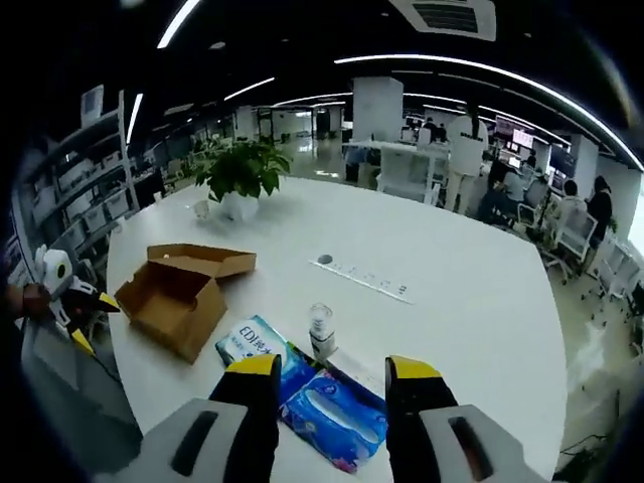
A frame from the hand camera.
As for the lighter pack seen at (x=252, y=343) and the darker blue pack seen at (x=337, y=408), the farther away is the lighter pack.
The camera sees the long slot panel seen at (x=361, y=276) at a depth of 499 mm.
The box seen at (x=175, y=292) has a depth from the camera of 442 mm.
